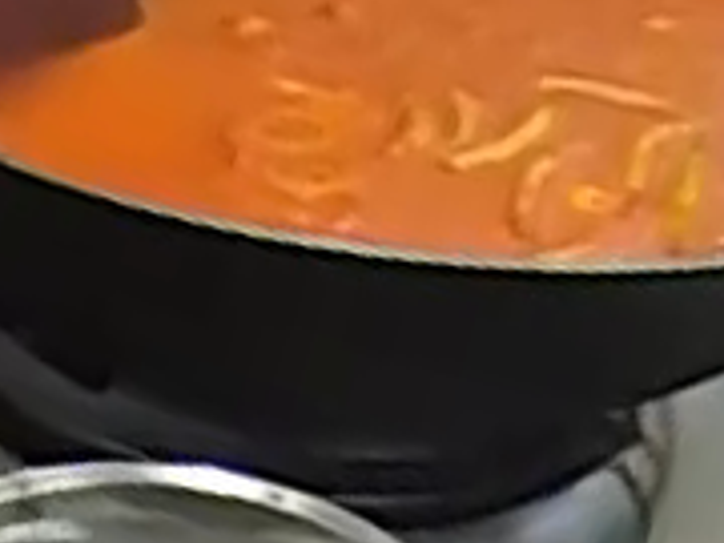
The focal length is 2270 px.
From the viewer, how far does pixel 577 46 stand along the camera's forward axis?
4.191ft

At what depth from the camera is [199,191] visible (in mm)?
1019

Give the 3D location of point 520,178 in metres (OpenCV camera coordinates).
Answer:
(0.078, -0.046, 1.132)

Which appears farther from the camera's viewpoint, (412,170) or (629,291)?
(412,170)

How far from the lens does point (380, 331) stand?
40.97 inches

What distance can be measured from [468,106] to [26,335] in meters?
0.270

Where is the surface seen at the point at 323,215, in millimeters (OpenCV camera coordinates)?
(-18, -26, 1064)

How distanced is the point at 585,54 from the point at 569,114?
0.093 m

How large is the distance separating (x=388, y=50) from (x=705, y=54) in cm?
18.0

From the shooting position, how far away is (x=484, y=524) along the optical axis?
4.111ft

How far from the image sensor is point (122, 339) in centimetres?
112.1

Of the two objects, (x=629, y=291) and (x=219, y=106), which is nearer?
(x=629, y=291)

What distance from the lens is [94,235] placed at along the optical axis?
3.321 feet

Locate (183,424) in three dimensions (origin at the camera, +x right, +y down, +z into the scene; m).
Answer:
(-0.093, 0.080, 1.178)

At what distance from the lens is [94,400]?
1.194 metres

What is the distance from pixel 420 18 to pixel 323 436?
0.265 meters

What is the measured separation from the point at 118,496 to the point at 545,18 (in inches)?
18.76

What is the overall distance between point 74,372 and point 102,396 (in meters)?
0.028

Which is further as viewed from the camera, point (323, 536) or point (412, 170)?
point (412, 170)

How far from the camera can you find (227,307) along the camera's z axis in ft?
3.428

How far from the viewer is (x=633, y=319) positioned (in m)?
1.020
